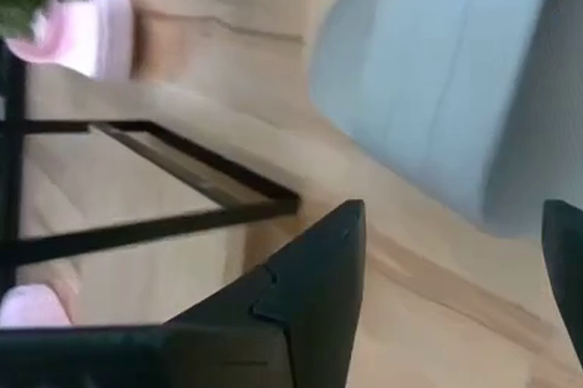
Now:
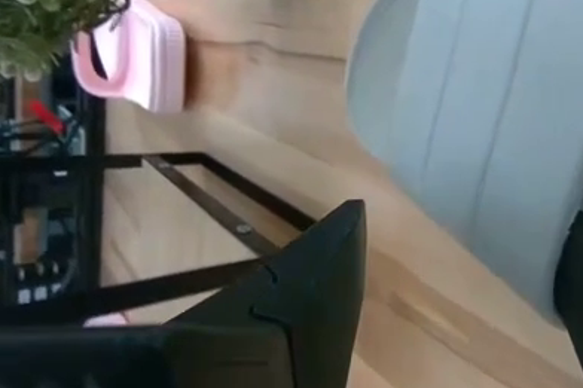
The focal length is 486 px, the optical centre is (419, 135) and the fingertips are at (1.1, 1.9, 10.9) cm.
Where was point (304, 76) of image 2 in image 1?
[259, 51]
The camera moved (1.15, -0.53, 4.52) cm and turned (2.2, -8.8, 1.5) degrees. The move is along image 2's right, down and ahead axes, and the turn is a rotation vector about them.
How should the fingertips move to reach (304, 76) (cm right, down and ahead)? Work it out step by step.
In image 1: (259, 51)
Lens distortion: small
With the camera's turn undone = (259, 51) rotated by (-2.2, 8.8, -1.5) degrees = (337, 76)
Disparity in x = 337 − 304 = 33 px
Pixels from centre = 337 − 419 = -82 px
Depth = (focal length × move right − pixels from centre × move ahead) ÷ disparity = (486 × 1.15 − (-82) × 4.52) ÷ 33 = (558.9 − (-370.64)) ÷ 33 = 929.54 ÷ 33 = 28.2 cm
Right of the camera = (x − centre x) × depth ÷ focal length = (304 − 419) × 28.2 ÷ 486 = -6.7 cm
Down from the camera = (y − centre y) × depth ÷ focal length = (76 − 135) × 28.2 ÷ 486 = -3.4 cm
From the fingertips = (right, down, depth) − fingertips = (-6.7, -3.4, 28.2) − (1.1, 1.9, 10.9) = (-7.8, -5.3, 17.3) cm
Between the fingers? no
